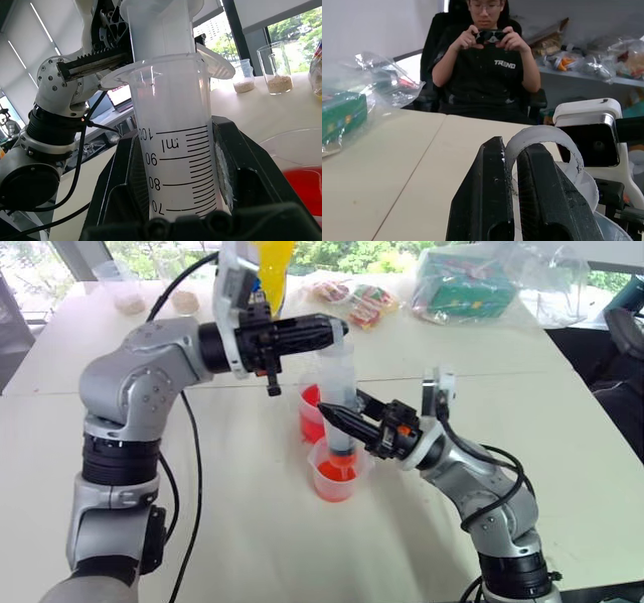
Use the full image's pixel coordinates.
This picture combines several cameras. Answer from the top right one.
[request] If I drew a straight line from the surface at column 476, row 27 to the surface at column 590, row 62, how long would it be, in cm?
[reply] 75.3 centimetres.
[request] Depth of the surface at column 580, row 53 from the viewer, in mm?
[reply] 1547 millimetres.
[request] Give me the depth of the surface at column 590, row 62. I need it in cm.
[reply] 142.2 centimetres.
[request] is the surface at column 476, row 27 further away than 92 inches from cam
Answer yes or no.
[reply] No.
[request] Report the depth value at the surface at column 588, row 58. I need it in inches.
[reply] 57.3 inches.
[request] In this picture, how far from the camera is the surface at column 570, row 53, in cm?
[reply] 148.9 centimetres.
